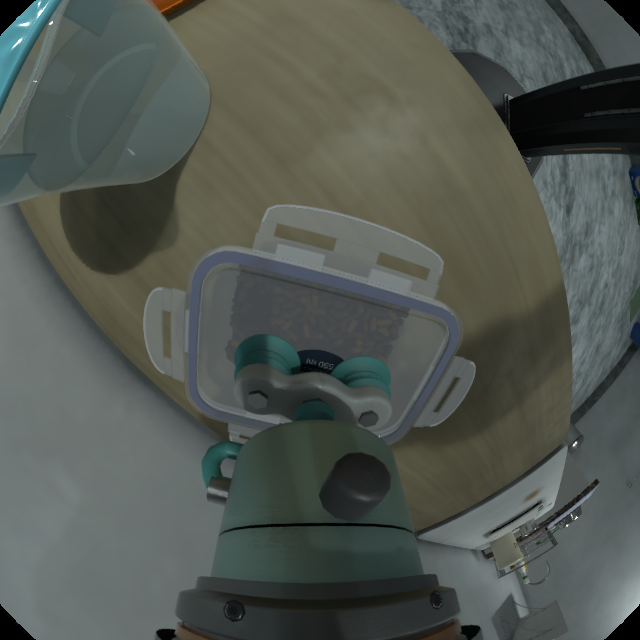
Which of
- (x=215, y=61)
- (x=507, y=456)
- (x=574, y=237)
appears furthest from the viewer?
(x=574, y=237)

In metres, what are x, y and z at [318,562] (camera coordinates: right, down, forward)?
(0.000, 0.041, 0.030)

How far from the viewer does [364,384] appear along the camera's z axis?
0.365ft

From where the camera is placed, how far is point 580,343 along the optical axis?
1.245 metres

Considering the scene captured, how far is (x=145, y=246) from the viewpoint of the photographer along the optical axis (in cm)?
15.4

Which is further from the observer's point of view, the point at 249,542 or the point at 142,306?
the point at 142,306

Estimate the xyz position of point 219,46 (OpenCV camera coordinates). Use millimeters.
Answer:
(-69, -188, 95)

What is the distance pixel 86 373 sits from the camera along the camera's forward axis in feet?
0.514

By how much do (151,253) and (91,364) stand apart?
0.400 ft

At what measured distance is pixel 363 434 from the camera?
0.208ft

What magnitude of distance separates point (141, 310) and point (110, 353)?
7.4 cm

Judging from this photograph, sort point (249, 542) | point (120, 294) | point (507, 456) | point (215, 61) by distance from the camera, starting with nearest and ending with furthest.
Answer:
point (249, 542) < point (215, 61) < point (120, 294) < point (507, 456)

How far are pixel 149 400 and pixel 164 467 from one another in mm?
67

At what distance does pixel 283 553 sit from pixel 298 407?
6.6 cm

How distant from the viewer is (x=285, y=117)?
125mm

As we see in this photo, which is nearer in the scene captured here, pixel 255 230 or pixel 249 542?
pixel 249 542

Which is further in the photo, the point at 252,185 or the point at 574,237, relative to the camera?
the point at 574,237

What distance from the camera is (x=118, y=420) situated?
162 millimetres

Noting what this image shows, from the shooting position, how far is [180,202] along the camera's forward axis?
144mm

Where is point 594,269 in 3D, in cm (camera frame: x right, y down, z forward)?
(185.8, -34.2, 100.5)

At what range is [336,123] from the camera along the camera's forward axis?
127 mm

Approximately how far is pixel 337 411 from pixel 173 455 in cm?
18.6

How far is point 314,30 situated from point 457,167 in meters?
0.140
